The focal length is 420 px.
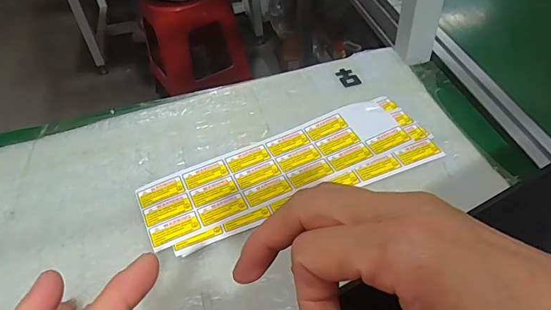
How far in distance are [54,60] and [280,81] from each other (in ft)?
6.329

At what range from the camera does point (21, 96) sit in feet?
6.108

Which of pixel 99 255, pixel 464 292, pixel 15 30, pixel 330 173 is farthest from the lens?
pixel 15 30

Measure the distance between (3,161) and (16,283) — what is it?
190 millimetres

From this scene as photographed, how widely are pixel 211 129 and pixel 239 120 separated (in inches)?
1.47

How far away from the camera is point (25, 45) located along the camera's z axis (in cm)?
222.0

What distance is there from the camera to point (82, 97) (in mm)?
1845

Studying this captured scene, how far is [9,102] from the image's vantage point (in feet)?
5.990

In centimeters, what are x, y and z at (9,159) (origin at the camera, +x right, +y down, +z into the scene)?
(-32.8, 0.6, 51.6)

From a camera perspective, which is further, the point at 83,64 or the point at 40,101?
the point at 83,64

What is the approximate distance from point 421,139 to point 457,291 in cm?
38.7

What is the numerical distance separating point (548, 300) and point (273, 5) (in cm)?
185.5

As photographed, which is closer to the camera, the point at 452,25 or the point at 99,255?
the point at 99,255

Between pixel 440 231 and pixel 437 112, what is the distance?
1.382 feet

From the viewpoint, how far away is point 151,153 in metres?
0.505

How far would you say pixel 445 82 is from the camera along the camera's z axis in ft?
1.875

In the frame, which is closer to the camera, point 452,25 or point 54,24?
point 452,25

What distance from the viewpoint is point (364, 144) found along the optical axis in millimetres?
489

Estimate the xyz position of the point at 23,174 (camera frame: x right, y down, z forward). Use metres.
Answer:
(-0.299, 0.023, 0.495)

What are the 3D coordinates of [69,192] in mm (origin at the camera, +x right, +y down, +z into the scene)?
(-234, 43, 474)

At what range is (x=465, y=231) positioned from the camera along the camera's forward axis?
0.140 meters

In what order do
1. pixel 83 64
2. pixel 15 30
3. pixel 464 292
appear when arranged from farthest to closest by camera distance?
pixel 15 30 > pixel 83 64 > pixel 464 292

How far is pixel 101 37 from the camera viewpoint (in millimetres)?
2148
